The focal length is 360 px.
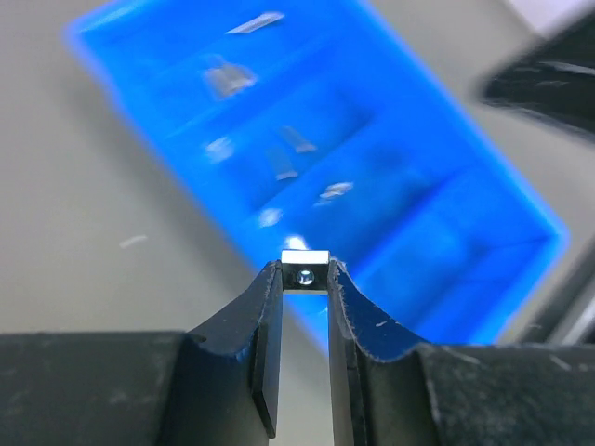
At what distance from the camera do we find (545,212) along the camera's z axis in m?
0.29

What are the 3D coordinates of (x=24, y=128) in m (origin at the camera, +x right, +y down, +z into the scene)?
(-0.227, -0.078, 0.293)

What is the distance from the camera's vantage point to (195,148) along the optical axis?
0.30 m

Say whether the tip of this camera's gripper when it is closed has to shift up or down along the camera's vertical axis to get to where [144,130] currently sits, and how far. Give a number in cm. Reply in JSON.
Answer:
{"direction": "up", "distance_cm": 7.9}

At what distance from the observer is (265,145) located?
332 mm

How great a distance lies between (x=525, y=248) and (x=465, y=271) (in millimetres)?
61

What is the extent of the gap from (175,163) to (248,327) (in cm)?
17.7

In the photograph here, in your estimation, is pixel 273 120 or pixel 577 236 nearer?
pixel 273 120

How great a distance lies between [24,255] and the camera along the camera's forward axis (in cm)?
27.3

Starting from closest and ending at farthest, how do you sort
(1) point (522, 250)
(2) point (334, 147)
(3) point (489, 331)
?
(3) point (489, 331) → (1) point (522, 250) → (2) point (334, 147)

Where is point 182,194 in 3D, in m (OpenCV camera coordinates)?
(-0.102, -0.025, 0.310)

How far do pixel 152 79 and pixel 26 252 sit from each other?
0.578ft

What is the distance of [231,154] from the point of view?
1.058 ft

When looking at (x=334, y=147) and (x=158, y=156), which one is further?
(x=334, y=147)

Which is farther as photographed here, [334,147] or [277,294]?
[334,147]

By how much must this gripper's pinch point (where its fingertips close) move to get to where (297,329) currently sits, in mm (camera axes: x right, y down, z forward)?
(-5, 69, 152)

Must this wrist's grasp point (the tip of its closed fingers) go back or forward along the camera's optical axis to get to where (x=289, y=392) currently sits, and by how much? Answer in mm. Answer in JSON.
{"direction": "back", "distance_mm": 77}

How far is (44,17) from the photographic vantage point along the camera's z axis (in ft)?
1.04

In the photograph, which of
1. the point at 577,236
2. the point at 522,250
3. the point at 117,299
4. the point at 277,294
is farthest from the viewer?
the point at 577,236

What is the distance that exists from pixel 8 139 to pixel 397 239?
12.59 inches

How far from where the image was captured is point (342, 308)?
9.3 centimetres

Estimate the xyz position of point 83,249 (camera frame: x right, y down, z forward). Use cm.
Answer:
(-17.2, 2.0, 28.3)

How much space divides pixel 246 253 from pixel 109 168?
0.15m

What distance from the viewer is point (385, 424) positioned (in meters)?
0.03

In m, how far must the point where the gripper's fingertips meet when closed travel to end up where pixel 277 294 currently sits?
0.04

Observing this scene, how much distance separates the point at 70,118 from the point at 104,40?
0.282 feet

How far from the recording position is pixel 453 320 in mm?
292
